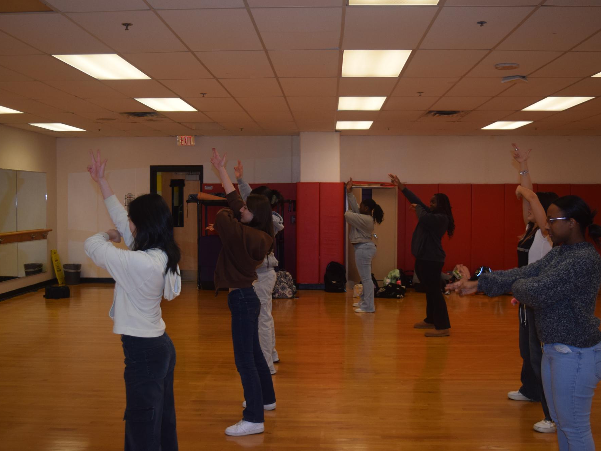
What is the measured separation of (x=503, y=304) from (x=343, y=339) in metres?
3.81

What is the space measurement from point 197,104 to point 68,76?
197 cm

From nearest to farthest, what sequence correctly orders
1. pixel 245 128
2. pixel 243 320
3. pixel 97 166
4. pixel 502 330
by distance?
pixel 97 166 < pixel 243 320 < pixel 502 330 < pixel 245 128

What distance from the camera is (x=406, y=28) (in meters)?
4.23

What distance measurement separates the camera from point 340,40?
4.54 metres

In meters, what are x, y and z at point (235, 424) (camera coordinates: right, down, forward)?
(-0.46, 1.42, 3.59)

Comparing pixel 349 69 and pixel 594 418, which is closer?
pixel 594 418

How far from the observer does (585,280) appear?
231 centimetres

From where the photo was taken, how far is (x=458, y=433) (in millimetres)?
3619

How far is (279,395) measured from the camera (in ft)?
14.1

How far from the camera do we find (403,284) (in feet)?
32.8

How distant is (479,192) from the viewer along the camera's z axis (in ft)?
34.7

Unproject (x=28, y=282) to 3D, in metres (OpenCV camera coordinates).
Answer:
(-5.22, 1.10, 9.56)

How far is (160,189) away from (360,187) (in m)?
4.35

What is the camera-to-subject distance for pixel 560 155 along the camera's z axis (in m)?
10.6

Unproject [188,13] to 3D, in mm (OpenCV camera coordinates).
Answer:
(-870, -1645, 3896)

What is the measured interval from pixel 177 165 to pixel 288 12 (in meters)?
7.43

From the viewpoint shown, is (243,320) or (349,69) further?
(349,69)

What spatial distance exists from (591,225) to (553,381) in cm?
78

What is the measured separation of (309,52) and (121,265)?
3251 mm

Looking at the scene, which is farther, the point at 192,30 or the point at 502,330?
the point at 502,330

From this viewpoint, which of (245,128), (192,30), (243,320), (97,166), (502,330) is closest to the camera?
(97,166)

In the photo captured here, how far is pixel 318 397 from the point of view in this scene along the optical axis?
4246 millimetres
